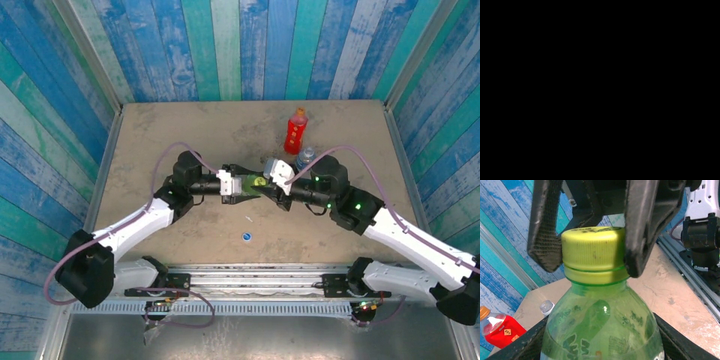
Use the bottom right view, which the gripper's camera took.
**Question:** Please estimate how far the red bottle near (x=497, y=330) lies ahead of the gripper tips along its pointing axis. (in cm)
**Answer:** 14 centimetres

**Question:** Should the end effector go left or right so it's aligned with the red bottle near (x=497, y=330)?
**Answer:** Left

**Question:** For the fingers to point straight at the yellow-green cap near (x=593, y=253), how much horizontal and vertical travel is needed (cm)?
**Answer:** 0 centimetres to the left, 5 centimetres up

